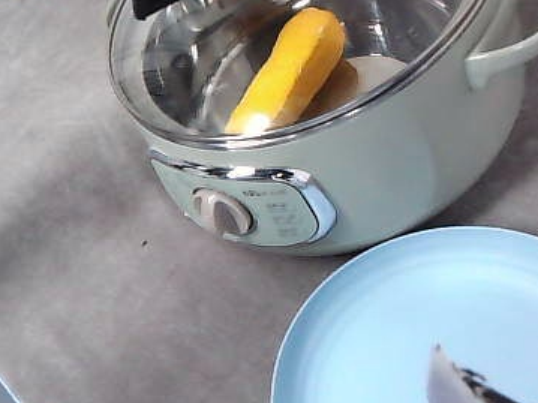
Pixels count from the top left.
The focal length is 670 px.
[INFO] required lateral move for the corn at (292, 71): right
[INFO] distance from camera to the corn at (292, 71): 44.1 cm
